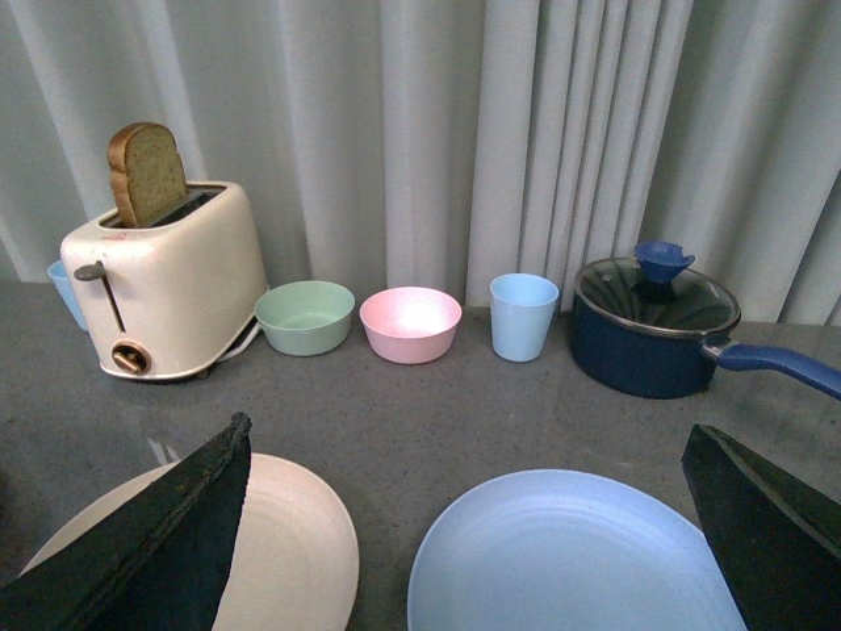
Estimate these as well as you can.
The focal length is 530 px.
Question: To set a sponge in the opposite half of the image from the part of the light blue plate at (547,548), should the robot put it in the right or left half?
Answer: left

Question: Right or left: which direction should I push the light blue plate at (547,548) to widen its gap from the photo's centre line?
Answer: right

